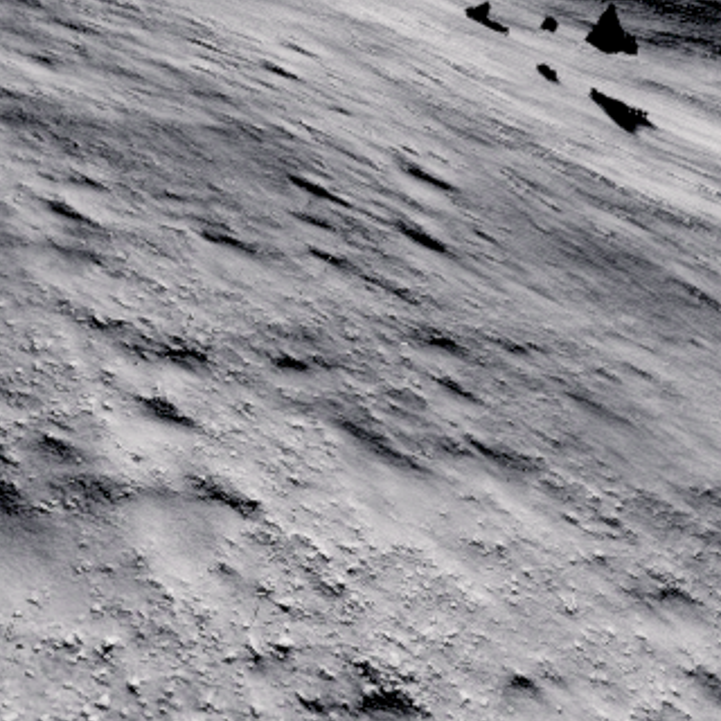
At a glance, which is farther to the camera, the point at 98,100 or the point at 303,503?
the point at 98,100

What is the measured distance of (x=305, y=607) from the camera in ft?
19.8

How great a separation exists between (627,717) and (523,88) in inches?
1075

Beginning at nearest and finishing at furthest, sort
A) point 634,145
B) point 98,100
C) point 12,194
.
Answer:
point 12,194 < point 98,100 < point 634,145

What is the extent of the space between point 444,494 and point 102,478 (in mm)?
3706

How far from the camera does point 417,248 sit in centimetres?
1281

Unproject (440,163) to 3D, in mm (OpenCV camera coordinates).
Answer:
(1771, -4622, 16809)

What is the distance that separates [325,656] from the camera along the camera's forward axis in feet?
18.9

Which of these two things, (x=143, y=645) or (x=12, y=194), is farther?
(x=12, y=194)

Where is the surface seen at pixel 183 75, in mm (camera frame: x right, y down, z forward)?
(-4046, -6512, 15594)

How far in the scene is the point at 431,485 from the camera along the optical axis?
8.12m

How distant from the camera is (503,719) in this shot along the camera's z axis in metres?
6.13

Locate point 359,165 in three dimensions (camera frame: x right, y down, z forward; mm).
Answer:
(-81, -4066, 14763)

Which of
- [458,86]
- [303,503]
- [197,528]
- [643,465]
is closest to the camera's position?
[197,528]

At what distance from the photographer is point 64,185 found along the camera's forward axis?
10.00 m

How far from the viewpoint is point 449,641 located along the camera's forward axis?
6.49 meters

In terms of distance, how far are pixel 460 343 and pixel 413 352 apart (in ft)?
3.46

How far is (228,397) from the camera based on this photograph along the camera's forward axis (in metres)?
7.79

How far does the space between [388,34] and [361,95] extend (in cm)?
1187

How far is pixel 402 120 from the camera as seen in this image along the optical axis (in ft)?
60.1

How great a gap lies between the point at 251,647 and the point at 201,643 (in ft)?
1.28

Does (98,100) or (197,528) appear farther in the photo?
(98,100)

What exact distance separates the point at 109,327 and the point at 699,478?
8.09 meters
